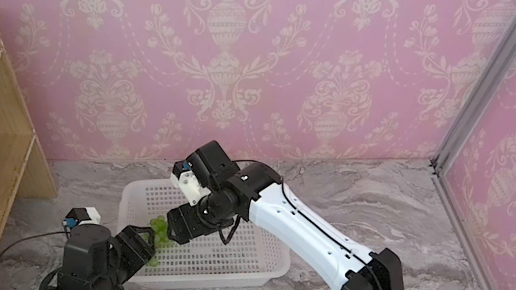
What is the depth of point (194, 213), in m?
0.829
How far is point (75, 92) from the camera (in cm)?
109.6
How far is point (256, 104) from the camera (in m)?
1.113
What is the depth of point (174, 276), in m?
1.010
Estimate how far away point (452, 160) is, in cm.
122.7
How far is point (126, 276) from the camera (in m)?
0.742
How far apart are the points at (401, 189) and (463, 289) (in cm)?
29.5
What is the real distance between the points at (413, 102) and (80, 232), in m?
0.886
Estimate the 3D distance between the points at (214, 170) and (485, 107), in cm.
76.2
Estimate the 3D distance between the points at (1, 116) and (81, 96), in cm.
21.2
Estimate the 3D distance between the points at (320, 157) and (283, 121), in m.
0.178
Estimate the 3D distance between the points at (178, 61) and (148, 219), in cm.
36.7
